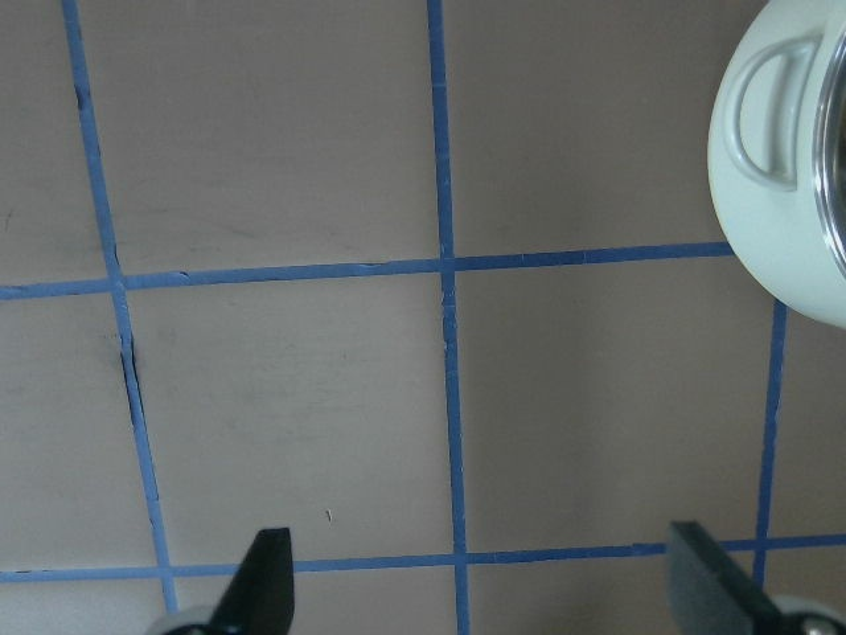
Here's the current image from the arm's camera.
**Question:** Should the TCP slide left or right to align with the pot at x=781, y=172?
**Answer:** right

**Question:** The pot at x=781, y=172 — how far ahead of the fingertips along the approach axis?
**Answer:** approx. 17.1cm

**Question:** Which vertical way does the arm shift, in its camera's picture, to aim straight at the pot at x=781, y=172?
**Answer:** up

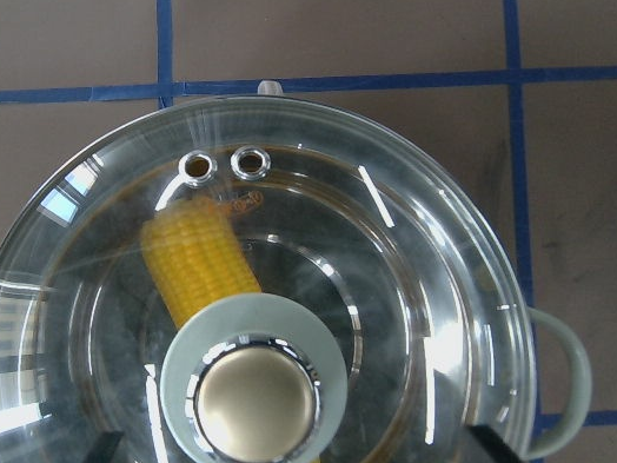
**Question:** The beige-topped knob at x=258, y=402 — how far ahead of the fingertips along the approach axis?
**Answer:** approx. 0.7cm

